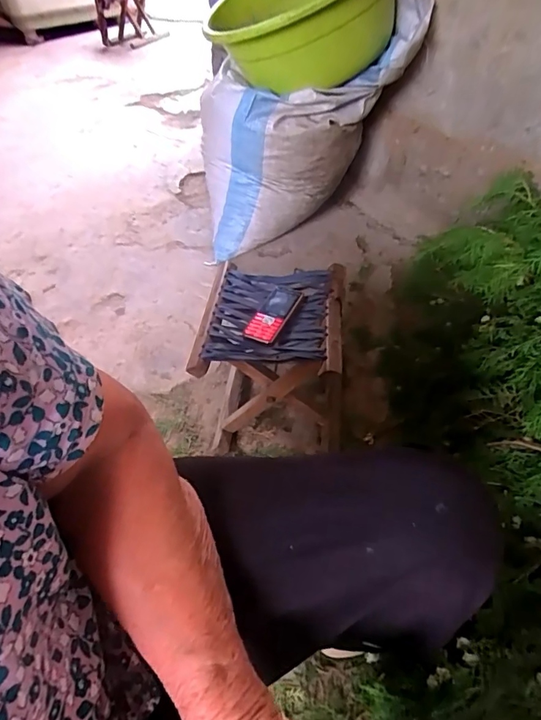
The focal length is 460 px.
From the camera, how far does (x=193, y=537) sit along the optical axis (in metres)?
0.283

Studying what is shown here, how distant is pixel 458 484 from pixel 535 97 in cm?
97.6

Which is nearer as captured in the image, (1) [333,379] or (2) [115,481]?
(2) [115,481]

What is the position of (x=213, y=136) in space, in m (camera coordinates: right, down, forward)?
(-0.138, -0.546, 1.121)

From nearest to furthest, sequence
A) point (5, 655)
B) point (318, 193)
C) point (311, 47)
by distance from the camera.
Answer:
point (5, 655)
point (311, 47)
point (318, 193)

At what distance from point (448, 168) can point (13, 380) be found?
44.69 inches

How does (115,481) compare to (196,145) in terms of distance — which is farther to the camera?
(196,145)

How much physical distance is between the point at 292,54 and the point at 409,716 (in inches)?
44.05

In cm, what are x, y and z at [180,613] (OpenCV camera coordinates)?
(-5.1, 14.3, 25.9)

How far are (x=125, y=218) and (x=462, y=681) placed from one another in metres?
1.353

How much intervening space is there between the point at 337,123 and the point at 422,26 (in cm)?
25.0

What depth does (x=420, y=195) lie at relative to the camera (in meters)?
1.181

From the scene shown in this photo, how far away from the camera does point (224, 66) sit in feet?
3.567

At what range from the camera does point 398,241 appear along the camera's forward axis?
1.224 m

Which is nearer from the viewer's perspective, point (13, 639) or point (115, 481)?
point (13, 639)

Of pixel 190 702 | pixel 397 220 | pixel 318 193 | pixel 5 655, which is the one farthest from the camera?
pixel 397 220

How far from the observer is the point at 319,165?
3.597ft

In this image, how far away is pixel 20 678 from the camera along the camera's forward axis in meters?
0.203

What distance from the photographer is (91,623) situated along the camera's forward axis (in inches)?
10.55

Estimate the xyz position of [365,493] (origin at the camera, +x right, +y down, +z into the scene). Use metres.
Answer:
(0.061, 0.086, 0.294)

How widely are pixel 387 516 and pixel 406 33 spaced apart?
1.070 meters

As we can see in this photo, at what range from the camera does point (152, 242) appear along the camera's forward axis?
131.7 cm

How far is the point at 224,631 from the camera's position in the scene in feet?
0.878
